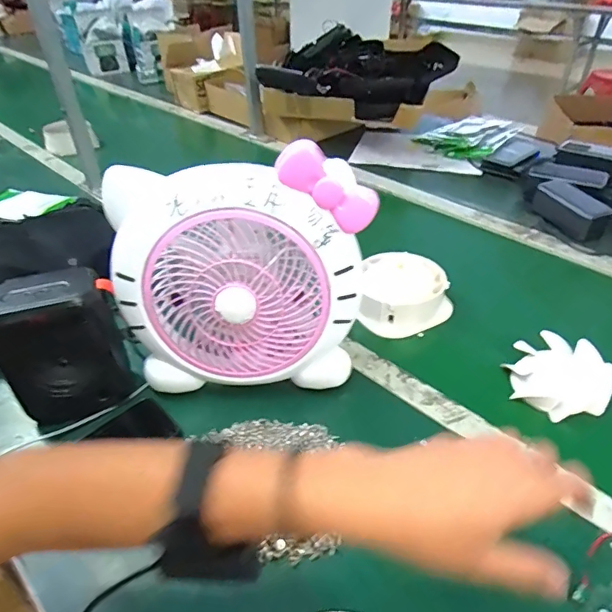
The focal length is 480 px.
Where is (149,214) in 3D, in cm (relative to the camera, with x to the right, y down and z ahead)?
(-14.4, -8.3, 44.8)

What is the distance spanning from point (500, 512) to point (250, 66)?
1063 millimetres

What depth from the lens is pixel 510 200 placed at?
951 millimetres

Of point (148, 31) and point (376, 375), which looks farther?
point (148, 31)

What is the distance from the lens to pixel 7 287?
18.48 inches

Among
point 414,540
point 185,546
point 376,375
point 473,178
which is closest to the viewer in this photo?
point 414,540

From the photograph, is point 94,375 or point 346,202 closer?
point 346,202

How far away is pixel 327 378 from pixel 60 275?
1.001 ft

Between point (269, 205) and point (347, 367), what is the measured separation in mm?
214

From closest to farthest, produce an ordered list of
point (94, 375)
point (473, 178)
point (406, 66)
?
point (94, 375) < point (473, 178) < point (406, 66)

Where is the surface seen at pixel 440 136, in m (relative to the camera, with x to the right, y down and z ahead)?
(0.309, -0.386, 1.125)

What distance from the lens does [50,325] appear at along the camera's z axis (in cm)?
46.5

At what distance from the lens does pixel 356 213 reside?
0.46m

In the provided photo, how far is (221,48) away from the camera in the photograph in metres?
1.35

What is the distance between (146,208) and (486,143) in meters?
0.85

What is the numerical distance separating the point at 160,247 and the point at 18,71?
1.70 metres

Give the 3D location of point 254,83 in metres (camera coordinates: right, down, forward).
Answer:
(-0.117, -0.502, 1.123)

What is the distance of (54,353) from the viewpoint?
0.48 metres

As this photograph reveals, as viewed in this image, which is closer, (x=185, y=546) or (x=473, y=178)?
(x=185, y=546)

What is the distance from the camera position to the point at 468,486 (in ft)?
0.88

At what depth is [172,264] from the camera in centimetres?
46.9

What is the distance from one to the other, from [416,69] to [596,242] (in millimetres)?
618

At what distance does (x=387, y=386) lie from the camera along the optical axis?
570 millimetres
